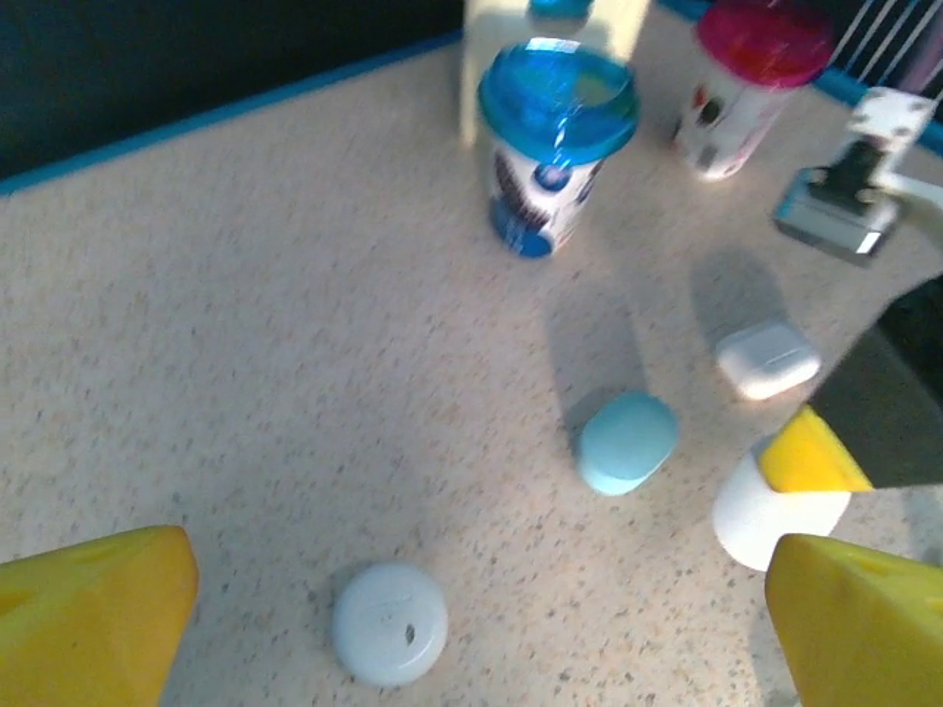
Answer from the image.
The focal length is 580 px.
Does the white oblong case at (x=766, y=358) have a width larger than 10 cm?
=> No.
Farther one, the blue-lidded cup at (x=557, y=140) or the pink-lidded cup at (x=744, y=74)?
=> The pink-lidded cup.
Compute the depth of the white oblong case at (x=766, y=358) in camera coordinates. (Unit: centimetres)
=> 33.8 cm.
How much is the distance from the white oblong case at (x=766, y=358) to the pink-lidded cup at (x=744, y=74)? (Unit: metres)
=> 0.198 m.
